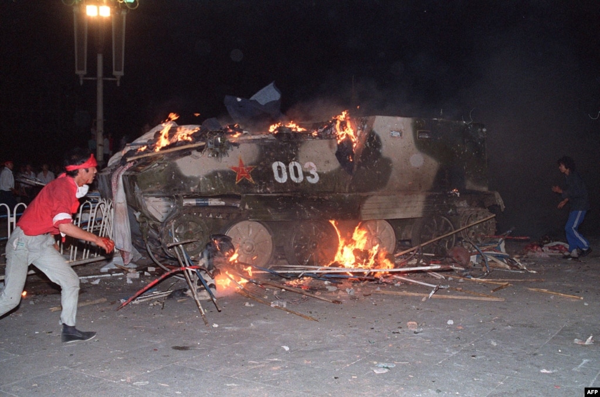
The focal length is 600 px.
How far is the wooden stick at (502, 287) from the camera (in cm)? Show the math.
Opposite edges: (491, 291), (509, 283)
Real span ≈ 26.7 cm
Span in the image = √((509 − 491)² + (291 − 283)²) = 20 px
Depth = focal length × real span ÷ span in the image = 600 × 26.7 ÷ 20 = 801.0 cm
